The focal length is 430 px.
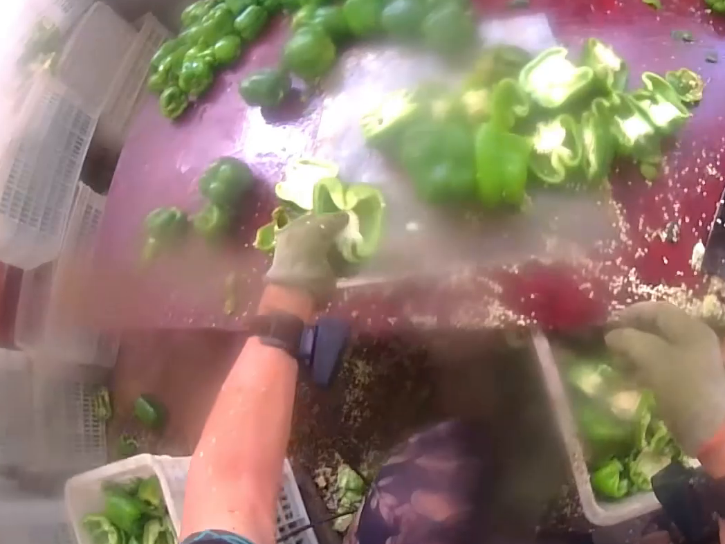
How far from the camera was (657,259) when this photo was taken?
0.41 m

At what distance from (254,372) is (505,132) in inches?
14.66

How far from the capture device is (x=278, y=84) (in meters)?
0.68

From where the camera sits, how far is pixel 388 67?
2.094 feet

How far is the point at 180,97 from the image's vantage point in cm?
82.9

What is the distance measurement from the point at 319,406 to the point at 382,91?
618 millimetres

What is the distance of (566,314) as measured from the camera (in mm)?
445

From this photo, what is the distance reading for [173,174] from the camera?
0.81 meters

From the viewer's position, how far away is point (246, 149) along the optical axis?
28.74 inches

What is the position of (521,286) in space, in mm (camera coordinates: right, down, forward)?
(185, 17, 473)

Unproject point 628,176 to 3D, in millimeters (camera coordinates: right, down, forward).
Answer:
(324, -123, 446)

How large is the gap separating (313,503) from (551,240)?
0.67m

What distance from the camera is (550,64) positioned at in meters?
0.47

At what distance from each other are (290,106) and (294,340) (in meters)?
0.48

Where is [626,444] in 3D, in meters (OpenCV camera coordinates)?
(0.305, 0.208, 0.404)

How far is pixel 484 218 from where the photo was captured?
20.07 inches

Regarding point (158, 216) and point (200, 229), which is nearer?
point (200, 229)

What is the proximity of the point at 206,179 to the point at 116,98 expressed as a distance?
0.86m

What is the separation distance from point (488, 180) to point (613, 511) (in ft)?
1.38
